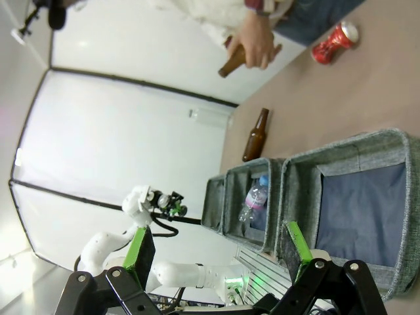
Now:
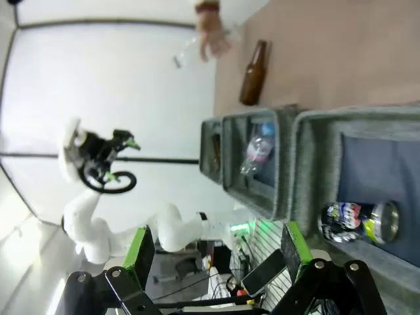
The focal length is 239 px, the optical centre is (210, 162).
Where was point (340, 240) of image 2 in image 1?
hidden
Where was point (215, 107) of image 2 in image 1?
[221, 170]
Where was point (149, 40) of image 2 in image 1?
[167, 105]
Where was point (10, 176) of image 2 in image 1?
[18, 205]
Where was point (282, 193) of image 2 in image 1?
[272, 226]
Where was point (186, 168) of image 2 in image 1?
[190, 224]
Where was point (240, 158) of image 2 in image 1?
[239, 208]
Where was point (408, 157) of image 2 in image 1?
[372, 181]
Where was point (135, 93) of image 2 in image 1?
[149, 151]
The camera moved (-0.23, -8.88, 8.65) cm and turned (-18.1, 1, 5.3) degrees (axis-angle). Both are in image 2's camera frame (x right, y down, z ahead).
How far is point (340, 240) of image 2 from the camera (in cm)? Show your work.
Same point in image 1: hidden, so can't triangulate
Depth by eye ≈ 31.4 cm
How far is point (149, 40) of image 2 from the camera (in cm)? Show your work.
Same point in image 1: (167, 105)
Lens distortion: too large to triangulate
Depth by eye ≈ 136.5 cm
